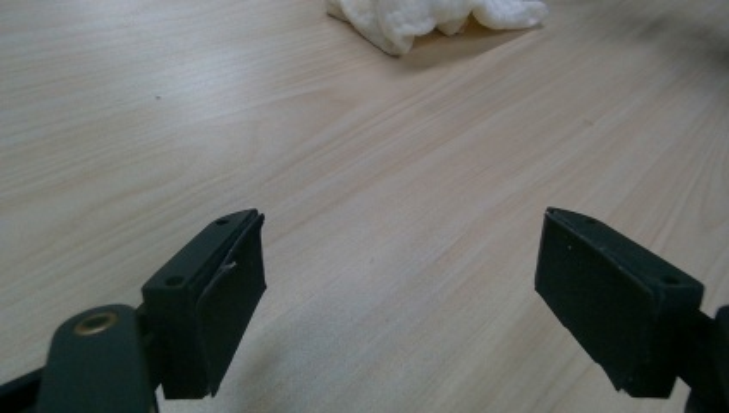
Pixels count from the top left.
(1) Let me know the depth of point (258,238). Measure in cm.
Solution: About 9 centimetres from the camera.
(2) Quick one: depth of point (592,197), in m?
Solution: The depth is 0.19 metres.
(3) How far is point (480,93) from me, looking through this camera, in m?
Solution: Estimated at 0.23 metres.
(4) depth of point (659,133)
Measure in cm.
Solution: The depth is 24 centimetres.
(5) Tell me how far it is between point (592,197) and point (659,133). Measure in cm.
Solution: Straight line: 9 centimetres.
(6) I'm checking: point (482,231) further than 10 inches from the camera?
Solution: nope
